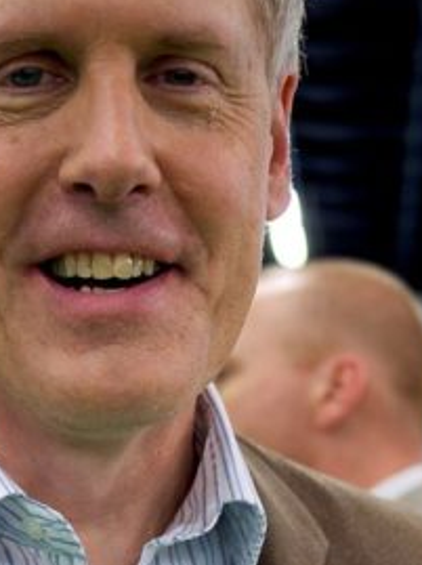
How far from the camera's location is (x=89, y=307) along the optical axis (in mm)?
1464

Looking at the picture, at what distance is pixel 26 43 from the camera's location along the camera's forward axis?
58.0 inches

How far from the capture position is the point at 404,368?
11.0ft

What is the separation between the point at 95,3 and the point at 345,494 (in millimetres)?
709

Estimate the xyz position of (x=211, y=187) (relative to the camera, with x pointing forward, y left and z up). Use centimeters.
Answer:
(152, 0, 9)

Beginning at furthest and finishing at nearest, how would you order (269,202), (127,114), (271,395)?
1. (271,395)
2. (269,202)
3. (127,114)

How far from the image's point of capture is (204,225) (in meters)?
1.51

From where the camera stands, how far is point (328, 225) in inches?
677

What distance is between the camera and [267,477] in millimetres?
1809

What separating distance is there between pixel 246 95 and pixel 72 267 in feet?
0.85

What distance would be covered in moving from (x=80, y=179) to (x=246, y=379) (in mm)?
2012

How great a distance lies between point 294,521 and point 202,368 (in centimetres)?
31

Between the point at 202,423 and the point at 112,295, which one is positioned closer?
the point at 112,295

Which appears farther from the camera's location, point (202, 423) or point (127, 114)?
point (202, 423)

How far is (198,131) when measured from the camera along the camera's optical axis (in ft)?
4.99

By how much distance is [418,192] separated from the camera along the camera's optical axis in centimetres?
1558

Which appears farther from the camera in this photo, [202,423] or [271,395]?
[271,395]

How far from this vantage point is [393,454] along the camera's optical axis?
334 cm

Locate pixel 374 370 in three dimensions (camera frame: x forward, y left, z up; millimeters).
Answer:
(3322, -343, -186)

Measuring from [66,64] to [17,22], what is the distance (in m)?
0.06

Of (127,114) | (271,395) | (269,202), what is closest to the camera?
(127,114)

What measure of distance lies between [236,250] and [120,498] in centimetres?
28

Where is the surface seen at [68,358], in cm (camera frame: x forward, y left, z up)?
(145, 13, -7)
